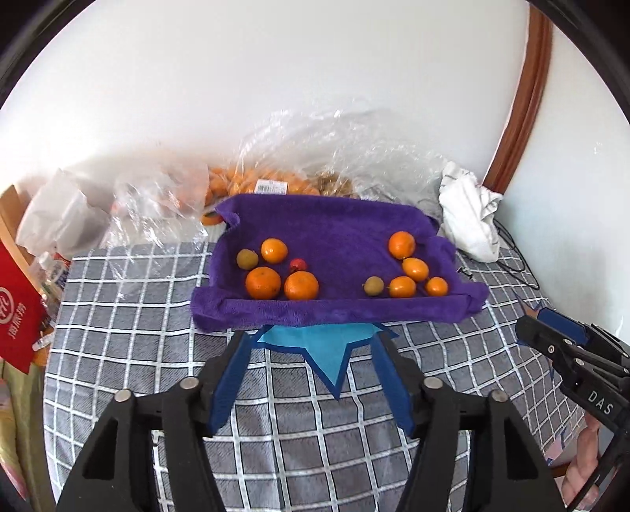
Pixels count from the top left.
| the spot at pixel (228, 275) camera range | 27.1 centimetres |
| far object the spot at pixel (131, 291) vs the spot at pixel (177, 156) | The spot at pixel (177, 156) |
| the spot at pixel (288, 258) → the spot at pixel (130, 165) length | 43.5 centimetres |
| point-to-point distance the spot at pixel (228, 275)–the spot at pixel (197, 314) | 6.0 centimetres |
